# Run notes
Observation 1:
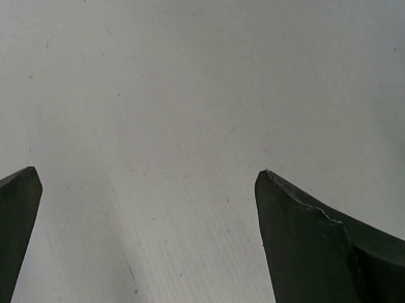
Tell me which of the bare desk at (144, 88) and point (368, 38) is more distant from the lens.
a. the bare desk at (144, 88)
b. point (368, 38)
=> b.
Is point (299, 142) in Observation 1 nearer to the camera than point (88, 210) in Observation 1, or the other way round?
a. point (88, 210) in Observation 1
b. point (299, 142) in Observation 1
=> a.
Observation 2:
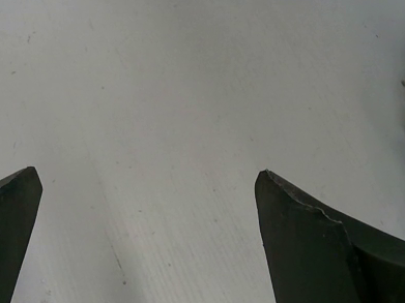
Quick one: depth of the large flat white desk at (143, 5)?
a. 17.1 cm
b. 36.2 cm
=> b.
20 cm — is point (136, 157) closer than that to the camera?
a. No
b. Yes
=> a.
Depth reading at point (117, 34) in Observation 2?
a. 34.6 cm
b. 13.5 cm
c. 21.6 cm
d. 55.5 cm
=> a.
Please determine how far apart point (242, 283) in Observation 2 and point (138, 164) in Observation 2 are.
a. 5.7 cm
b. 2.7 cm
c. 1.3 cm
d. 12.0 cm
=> d.
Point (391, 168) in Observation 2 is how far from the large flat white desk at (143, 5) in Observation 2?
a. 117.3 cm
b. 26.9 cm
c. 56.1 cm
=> b.
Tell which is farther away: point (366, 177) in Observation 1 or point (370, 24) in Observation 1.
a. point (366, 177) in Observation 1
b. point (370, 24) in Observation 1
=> b.
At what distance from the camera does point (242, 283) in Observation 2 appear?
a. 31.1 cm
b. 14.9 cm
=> a.
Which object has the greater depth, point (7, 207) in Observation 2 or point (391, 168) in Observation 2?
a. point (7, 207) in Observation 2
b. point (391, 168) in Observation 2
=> b.
